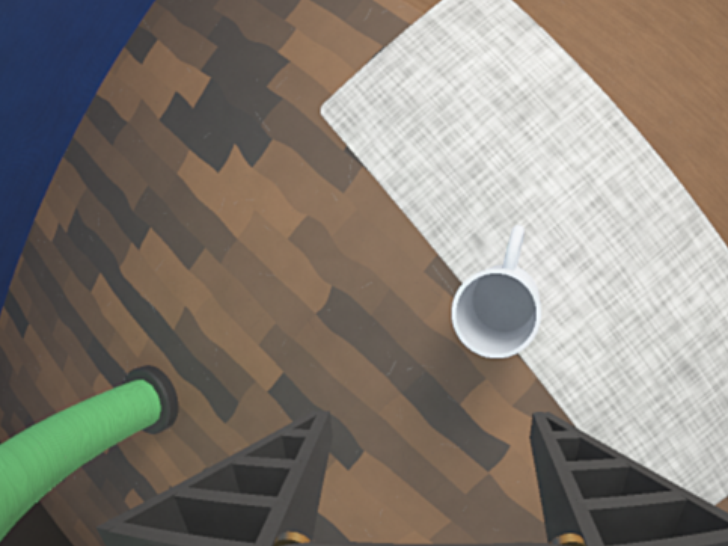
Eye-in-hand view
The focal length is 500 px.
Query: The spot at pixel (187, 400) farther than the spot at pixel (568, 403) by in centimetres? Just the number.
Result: 15.1
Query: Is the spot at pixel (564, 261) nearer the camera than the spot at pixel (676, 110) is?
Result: yes
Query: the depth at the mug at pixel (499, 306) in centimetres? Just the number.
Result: 46.8
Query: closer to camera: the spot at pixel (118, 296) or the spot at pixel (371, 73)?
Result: spot at pixel (371, 73)
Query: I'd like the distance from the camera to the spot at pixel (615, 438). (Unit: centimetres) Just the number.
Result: 43.8
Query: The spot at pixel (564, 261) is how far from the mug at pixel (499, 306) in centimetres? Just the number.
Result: 7.6
